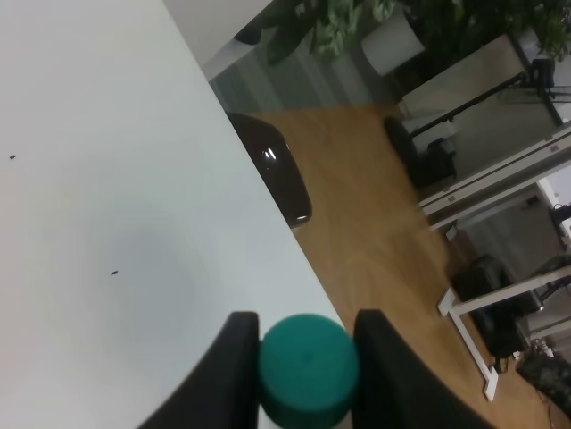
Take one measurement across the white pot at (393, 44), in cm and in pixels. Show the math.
Physical size ≈ 30.5 cm
Edge pixels: (379, 26), (403, 63)
Size in pixels = sqrt((403 - 379)^2 + (63 - 26)^2) = 44 px
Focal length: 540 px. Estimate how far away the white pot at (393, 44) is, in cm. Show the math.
Distance = focal length * physical size / size in pixels = 540 * 30.5 / 44 = 374.3 cm
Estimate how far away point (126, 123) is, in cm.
47.7
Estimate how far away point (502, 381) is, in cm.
324.7
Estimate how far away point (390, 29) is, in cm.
370.5
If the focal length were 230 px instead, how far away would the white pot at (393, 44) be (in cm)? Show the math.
Distance = focal length * physical size / size in pixels = 230 * 30.5 / 44 = 159.4 cm
